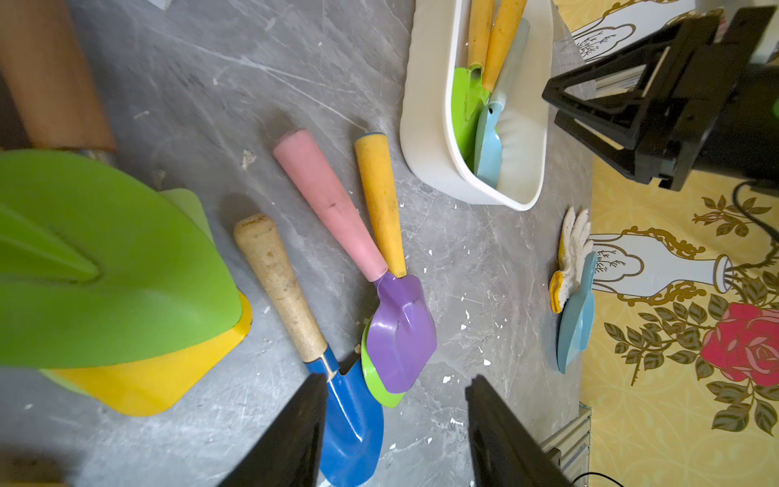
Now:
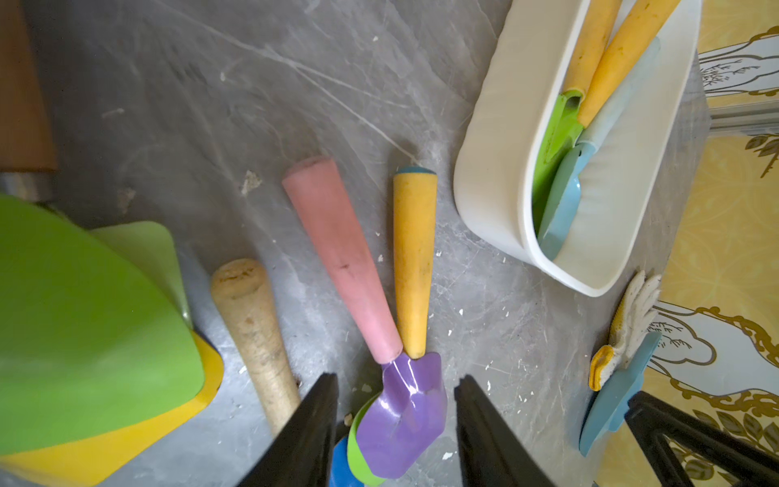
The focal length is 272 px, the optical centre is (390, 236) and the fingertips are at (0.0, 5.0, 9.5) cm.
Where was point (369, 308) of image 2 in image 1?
[356, 236]
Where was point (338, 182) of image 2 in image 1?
[315, 145]
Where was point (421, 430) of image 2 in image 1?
[417, 338]
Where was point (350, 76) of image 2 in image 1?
[307, 73]
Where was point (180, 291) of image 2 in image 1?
[213, 243]
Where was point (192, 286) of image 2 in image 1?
[219, 242]
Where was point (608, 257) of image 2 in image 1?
[530, 180]
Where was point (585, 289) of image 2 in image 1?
[514, 203]
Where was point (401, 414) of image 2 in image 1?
[397, 324]
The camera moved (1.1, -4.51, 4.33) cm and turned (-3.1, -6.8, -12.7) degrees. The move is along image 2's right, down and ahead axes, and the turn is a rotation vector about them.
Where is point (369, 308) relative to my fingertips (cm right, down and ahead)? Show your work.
Same point in image 1: (356, 236)
Lens distortion: small
Without the rotation = (356, 236) rotated by (3.1, 6.8, 12.7) degrees = (391, 218)
Shift in y = 218 - 308 = -90 px
Pixels from centre = 218 - 236 = -18 px
Depth = (focal length * move down - pixels from centre * move ahead) / shift = (272 * (-4.51) - (-18) * 4.33) / (-90) = (-1226.72 - (-77.94)) / (-90) = -1148.78 / (-90) = 12.8 cm
Right of the camera: about -1.0 cm
Down from the camera: about 3.2 cm
From the fingertips = (right, down, depth) - fingertips = (-1.0, 3.2, 12.8) - (0.0, 5.0, 9.5) = (-1.0, -1.8, 3.3) cm
Between the fingers? no
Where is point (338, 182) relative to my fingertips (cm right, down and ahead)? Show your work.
Same point in image 1: (315, 145)
Lens distortion: small
Without the rotation = (315, 145) rotated by (3.1, 6.8, 12.7) degrees = (371, 120)
Shift in y = 120 - 182 = -62 px
Pixels from centre = 120 - 236 = -116 px
Depth = (focal length * move down - pixels from centre * move ahead) / shift = (272 * (-4.51) - (-116) * 4.33) / (-62) = (-1226.72 - (-502.28)) / (-62) = -724.44 / (-62) = 11.7 cm
Right of the camera = (x - centre x) * depth / focal length = (338 - 390) * 11.7 / 272 = -2.2 cm
Down from the camera = (y - centre y) * depth / focal length = (182 - 236) * 11.7 / 272 = -2.3 cm
From the fingertips = (right, down, depth) - fingertips = (-2.2, -2.3, 11.7) - (0.0, 5.0, 9.5) = (-2.2, -7.3, 2.2) cm
Between the fingers? no
